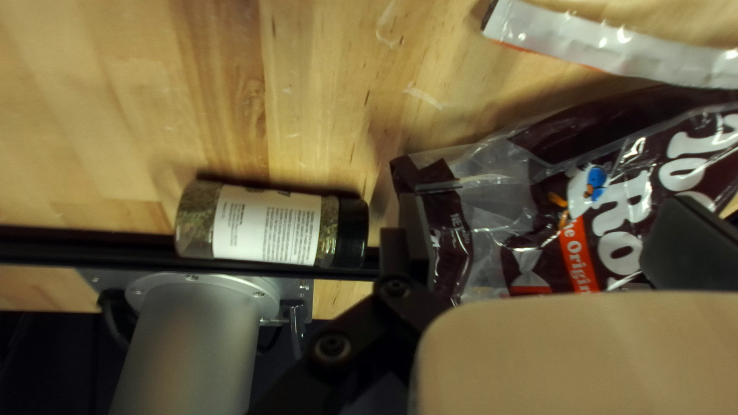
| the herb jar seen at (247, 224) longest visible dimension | 107 millimeters. |
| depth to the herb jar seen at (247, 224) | 227 millimeters. |
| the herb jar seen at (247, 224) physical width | 42 millimeters. |
